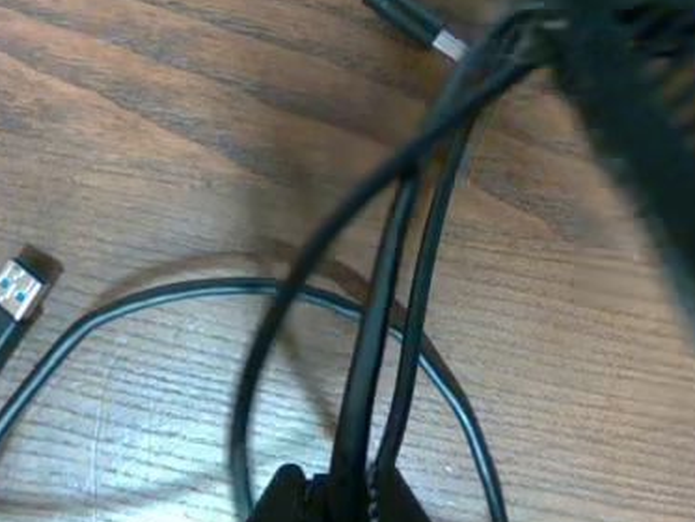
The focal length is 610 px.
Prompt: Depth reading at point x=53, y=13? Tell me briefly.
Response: Along the camera's viewing axis, point x=53, y=13 is 6.5 in out.

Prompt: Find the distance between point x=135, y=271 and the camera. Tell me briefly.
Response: Point x=135, y=271 sits 6.7 in from the camera.

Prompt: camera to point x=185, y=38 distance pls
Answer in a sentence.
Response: Relative to the camera, point x=185, y=38 sits at a depth of 6.6 in.

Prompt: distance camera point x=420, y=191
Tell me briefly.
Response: The photo places point x=420, y=191 at a depth of 6.8 in.

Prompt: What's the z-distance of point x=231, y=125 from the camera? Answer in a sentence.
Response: From where the picture was taken, point x=231, y=125 is about 6.7 in away.

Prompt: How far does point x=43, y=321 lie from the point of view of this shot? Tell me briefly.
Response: The depth of point x=43, y=321 is 6.6 in.

